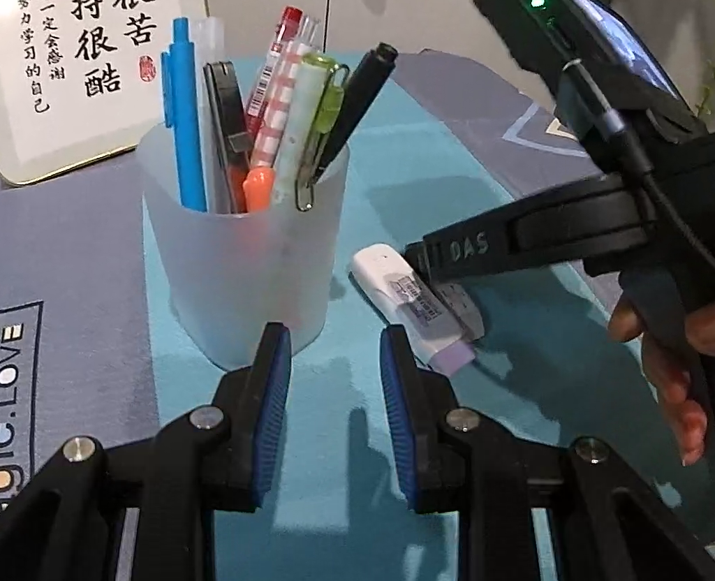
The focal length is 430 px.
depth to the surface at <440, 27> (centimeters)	62.1
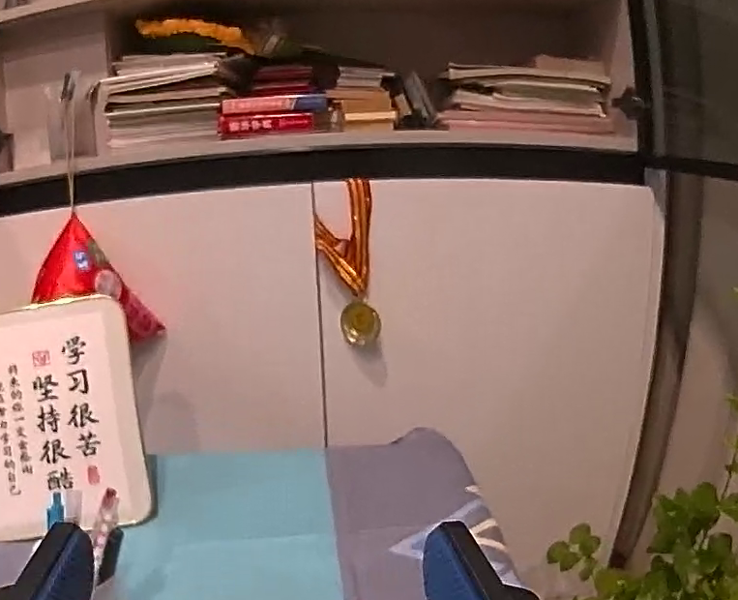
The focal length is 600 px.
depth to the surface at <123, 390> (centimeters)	56.9
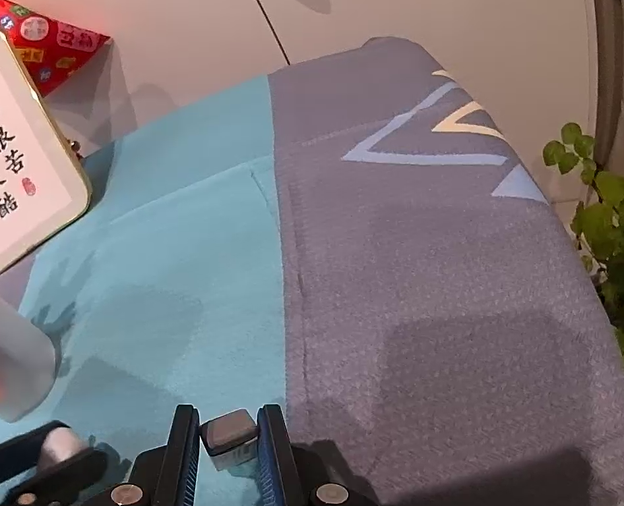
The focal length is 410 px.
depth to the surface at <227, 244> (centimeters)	25.2
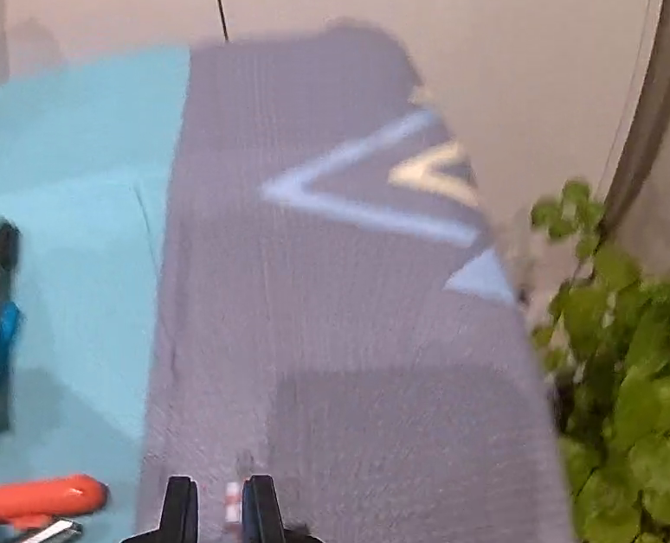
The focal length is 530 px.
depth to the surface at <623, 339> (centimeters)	40.2
